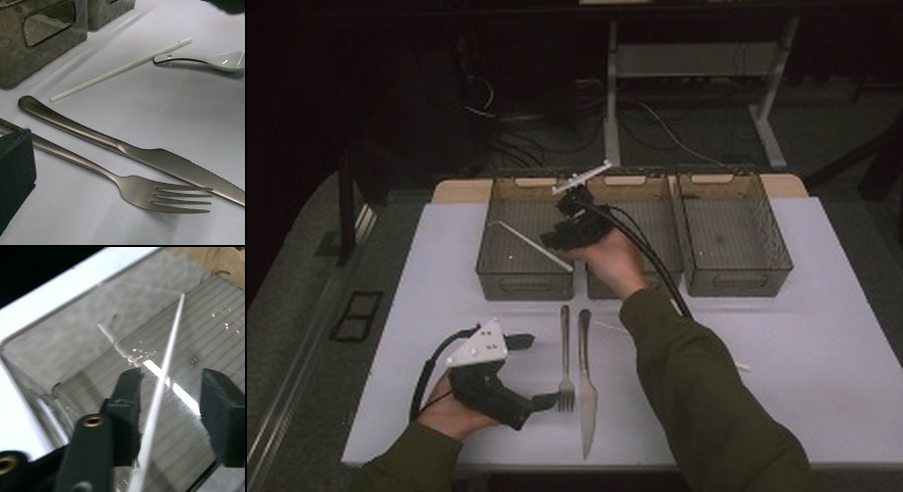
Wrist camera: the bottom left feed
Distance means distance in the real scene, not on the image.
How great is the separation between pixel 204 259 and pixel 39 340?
199 millimetres

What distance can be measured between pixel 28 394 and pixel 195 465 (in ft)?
0.432

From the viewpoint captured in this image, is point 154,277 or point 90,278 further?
point 90,278

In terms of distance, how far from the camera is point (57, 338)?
19.8 cm

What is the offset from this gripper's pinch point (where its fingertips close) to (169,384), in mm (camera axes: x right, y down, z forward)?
(23, 8, 98)

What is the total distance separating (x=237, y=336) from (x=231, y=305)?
44 millimetres

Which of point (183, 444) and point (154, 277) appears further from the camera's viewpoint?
point (154, 277)

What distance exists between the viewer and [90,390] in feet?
0.738

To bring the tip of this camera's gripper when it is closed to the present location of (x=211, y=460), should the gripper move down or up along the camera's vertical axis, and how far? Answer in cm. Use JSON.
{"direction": "down", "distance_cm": 6.5}

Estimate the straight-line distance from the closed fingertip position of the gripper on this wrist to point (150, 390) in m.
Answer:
0.100

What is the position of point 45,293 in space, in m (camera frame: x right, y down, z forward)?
(-0.104, -0.104, 0.318)

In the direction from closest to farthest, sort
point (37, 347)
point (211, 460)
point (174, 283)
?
point (211, 460) < point (37, 347) < point (174, 283)

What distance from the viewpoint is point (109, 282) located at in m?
0.193

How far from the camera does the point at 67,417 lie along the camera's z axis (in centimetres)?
21.2

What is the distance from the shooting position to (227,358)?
0.684 ft

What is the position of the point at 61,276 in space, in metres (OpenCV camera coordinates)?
(-0.086, -0.135, 0.331)

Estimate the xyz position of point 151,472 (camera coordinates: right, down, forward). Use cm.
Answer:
(2.3, 8.1, 17.4)

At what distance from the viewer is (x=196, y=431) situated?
181 mm

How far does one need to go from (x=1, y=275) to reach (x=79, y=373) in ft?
0.815

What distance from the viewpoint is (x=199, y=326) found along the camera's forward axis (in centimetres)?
23.4

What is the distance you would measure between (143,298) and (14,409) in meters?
0.171

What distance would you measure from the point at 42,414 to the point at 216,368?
156 mm

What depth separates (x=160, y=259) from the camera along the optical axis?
0.209m

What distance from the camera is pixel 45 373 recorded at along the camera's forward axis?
0.702ft

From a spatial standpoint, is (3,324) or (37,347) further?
(3,324)

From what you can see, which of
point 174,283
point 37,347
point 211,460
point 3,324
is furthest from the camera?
point 3,324

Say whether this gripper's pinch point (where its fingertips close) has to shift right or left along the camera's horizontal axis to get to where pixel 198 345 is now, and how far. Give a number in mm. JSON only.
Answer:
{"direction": "right", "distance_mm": 57}
